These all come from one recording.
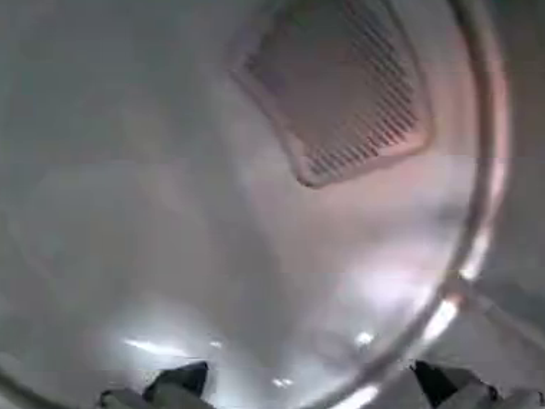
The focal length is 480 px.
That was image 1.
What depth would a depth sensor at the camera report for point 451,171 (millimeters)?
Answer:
518 mm
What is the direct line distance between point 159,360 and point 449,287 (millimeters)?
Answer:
340 mm
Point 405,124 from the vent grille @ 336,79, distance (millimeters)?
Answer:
89 mm
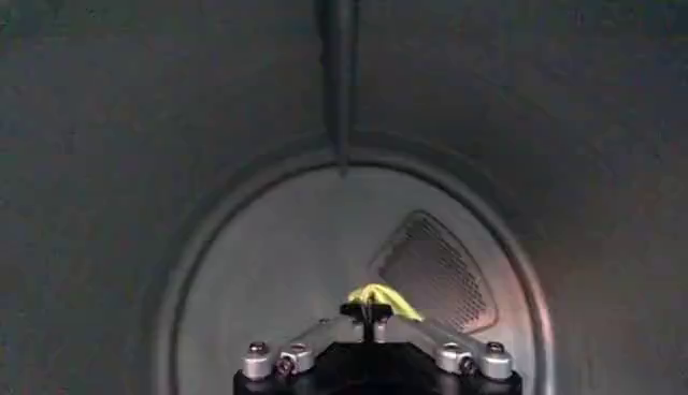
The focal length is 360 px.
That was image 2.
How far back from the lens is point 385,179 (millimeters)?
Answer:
625 mm
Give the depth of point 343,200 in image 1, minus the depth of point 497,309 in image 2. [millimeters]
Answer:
-84 mm
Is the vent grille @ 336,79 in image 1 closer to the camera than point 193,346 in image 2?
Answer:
Yes
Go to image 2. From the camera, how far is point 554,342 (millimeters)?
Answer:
554 mm
